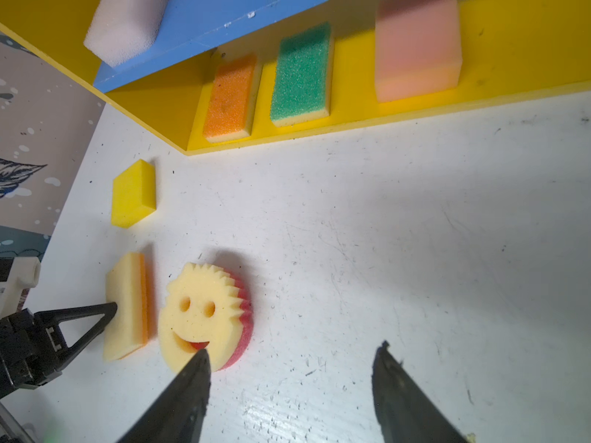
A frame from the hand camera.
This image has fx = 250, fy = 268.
Is there more horizontal room between the smiley sponge located at <205, 316> and the right edge of the photo than between it and the left edge?
1) yes
2) no

1)

Towing the pale yellow sponge located at <133, 185> and the smiley sponge located at <205, 316> away from the lens together, is the pale yellow sponge located at <133, 185> the trailing one?
1) no
2) yes

1)

Leaving out the nearer of the pale yellow sponge located at <133, 185> and the smiley sponge located at <205, 316> to the camera, is the pale yellow sponge located at <133, 185> the one left?
1) no
2) yes

2)

Which side of the blue board located at <200, 25> would you tap to send it away from the middle of the picture, left or right?
1) right
2) left

1)

